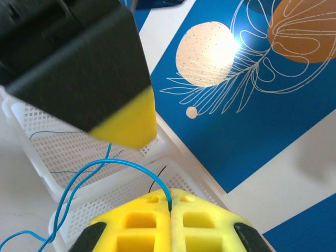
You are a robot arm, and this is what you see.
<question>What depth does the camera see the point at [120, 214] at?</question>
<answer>0.069 metres.</answer>
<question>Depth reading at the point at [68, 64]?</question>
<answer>Roughly 0.079 metres from the viewpoint.</answer>
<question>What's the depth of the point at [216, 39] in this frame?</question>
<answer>Estimated at 0.522 metres.</answer>
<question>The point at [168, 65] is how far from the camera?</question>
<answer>0.616 metres.</answer>
